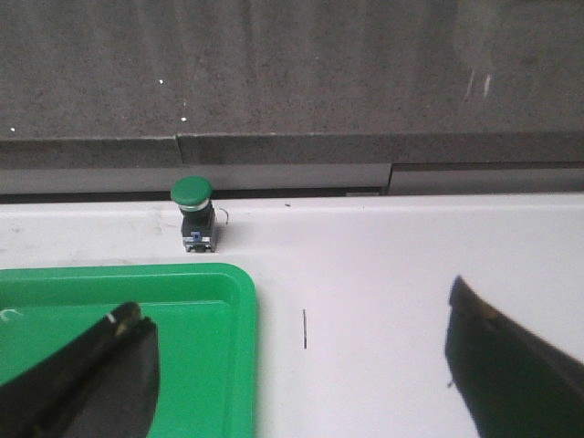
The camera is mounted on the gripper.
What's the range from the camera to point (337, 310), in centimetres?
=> Point (337, 310) sits about 41.2 centimetres away.
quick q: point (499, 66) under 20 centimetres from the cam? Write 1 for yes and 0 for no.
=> 0
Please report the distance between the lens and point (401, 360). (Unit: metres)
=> Point (401, 360) sits about 0.377 metres away.
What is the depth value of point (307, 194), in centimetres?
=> Around 52.3 centimetres.
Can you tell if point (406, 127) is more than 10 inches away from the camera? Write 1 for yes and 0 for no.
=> 1
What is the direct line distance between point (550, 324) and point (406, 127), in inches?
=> Around 8.7 inches, point to point.
